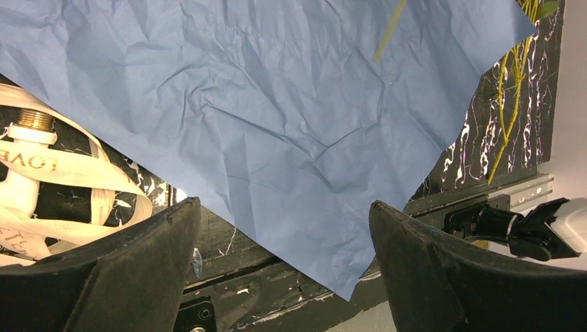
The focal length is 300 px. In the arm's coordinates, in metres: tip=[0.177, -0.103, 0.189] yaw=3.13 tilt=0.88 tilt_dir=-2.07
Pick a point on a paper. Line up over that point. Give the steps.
Paper: at (276, 124)
Going straight down, the gripper lands at: (199, 168)
Gap right in the image ≈ 0.086 m
Gap up in the image ≈ 0.043 m
Image right, in the arm's axes = (cos(yaw), sin(yaw)) = (cos(3.13), sin(3.13)) = (-1.000, 0.012)
Image up, in the arm's axes = (-sin(yaw), cos(yaw)) = (-0.012, -1.000)
Move = gap right × image right + gap up × image up = 0.086 × (-1.000, 0.012) + 0.043 × (-0.012, -1.000) = (-0.087, -0.042) m
New position = tip + move = (0.177, -0.103) + (-0.087, -0.042) = (0.090, -0.145) m
Length of the move = √((-0.087)² + (-0.042)²) = 0.097 m
Lined up to begin with (within 0.02 m)? 0.097 ≥ 0.02, so no
